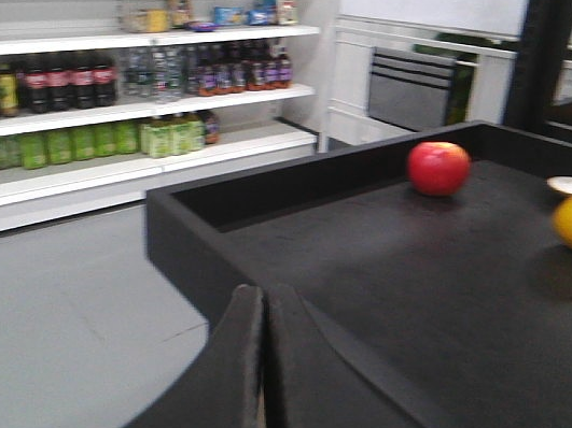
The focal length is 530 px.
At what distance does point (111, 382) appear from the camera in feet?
5.097

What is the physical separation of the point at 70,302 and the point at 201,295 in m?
1.445

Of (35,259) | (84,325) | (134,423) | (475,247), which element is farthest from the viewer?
(35,259)

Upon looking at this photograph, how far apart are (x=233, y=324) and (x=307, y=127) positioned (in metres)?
3.210

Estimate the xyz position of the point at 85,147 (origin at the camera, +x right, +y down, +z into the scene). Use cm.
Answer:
(-99.3, -32.8, 259.3)

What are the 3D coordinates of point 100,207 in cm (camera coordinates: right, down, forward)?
(-87.7, -3.3, 248.7)

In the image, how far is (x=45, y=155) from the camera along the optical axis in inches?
98.62

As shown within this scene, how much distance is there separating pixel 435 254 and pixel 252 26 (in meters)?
2.456

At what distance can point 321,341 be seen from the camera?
0.308ft

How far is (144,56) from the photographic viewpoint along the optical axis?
8.566 ft

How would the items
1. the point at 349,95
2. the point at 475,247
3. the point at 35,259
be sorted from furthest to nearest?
the point at 349,95 > the point at 35,259 > the point at 475,247

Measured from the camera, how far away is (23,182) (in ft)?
7.764

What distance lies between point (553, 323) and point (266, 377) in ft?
1.933

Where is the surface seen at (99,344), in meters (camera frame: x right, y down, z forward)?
(-0.590, 0.414, 1.686)

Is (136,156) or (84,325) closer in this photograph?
(84,325)

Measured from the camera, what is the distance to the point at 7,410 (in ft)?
4.675

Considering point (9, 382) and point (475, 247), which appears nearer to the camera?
point (475, 247)

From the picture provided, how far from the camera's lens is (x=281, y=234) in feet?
2.457

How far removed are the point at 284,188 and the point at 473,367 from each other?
1.253 feet

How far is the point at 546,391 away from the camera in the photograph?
50.3 cm

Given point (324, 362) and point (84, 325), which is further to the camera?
point (84, 325)

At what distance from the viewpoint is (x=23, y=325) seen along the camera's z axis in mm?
1749

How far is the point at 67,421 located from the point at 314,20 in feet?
7.778
